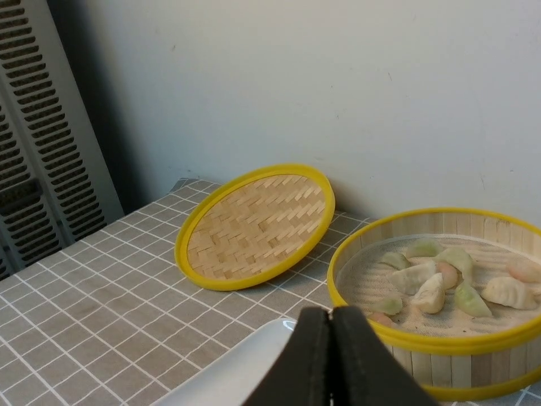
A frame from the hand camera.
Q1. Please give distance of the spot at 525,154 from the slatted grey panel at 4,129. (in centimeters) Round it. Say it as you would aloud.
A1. Ninety-four centimetres.

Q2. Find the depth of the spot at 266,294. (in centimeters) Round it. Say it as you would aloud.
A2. Fifty-nine centimetres.

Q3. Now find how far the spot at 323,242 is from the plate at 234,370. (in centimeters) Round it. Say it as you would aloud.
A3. Twenty-six centimetres.

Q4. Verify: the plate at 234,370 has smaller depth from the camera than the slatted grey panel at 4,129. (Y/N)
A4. Y.

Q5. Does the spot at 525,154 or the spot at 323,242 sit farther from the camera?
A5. The spot at 323,242.

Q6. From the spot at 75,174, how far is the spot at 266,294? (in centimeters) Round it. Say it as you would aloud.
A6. Seventy-four centimetres.

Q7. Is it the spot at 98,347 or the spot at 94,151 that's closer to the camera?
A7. The spot at 98,347.

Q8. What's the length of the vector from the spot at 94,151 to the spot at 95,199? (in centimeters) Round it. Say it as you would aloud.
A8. Eleven centimetres.

